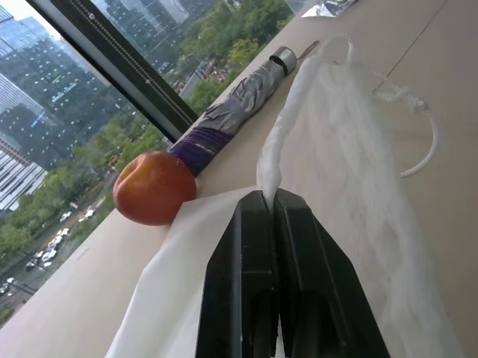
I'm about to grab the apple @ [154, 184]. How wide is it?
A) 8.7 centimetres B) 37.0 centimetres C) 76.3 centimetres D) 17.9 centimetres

A

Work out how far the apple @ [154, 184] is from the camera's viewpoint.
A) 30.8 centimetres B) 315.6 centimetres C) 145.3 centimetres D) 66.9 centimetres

A

